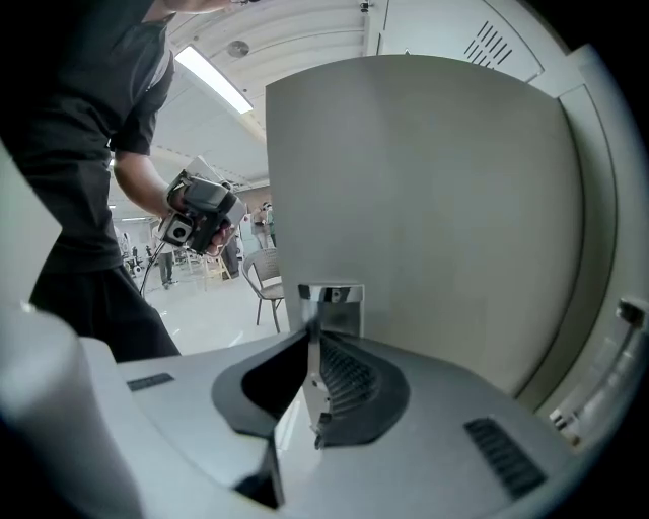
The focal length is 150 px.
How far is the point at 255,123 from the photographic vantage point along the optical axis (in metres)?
2.09

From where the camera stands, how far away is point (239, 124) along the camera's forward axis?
203.1 centimetres

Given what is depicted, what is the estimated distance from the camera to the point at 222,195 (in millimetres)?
139

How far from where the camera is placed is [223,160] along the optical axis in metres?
3.10

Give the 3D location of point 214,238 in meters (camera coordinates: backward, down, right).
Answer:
(-0.177, -0.026, -0.136)

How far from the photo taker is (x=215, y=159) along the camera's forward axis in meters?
2.96

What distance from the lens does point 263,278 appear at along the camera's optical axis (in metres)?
1.31

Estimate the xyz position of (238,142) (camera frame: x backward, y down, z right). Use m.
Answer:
(-2.570, -2.456, -1.697)

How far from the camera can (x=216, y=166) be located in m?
3.28

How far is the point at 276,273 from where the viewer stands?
1391 millimetres

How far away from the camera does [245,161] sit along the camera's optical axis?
3.44 meters
